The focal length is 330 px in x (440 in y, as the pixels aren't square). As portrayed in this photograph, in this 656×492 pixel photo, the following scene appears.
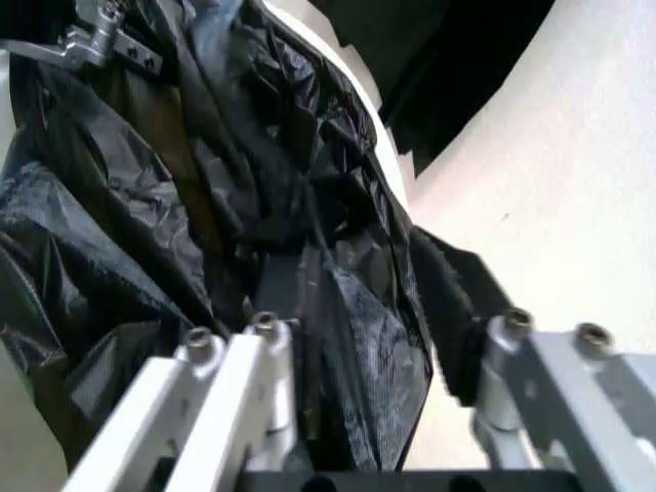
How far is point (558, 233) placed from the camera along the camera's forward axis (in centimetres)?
37.8

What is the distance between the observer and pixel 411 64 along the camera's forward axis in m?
0.39

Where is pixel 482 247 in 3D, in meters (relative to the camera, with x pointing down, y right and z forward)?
(0.000, 0.206, 0.433)

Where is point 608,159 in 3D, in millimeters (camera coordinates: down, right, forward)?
(-68, 291, 336)

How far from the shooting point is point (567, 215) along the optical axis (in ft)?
1.21

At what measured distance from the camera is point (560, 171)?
361 mm

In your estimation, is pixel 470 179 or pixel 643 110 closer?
pixel 643 110

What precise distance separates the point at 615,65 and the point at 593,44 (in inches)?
0.96

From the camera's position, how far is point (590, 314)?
380 mm

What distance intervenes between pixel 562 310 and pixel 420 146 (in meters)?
0.23

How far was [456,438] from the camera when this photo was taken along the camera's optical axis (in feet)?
1.73

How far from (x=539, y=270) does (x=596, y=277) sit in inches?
2.14

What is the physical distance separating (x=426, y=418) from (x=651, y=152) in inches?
15.49

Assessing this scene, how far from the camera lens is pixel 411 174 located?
1.519 ft

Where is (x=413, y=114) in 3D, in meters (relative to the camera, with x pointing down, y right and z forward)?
(-0.123, 0.108, 0.404)

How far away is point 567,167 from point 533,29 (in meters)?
0.13

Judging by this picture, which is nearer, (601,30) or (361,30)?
(601,30)

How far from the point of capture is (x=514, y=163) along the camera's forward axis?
38.5 cm

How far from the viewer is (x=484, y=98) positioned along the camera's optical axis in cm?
33.3

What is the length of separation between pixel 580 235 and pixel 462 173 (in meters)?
0.14
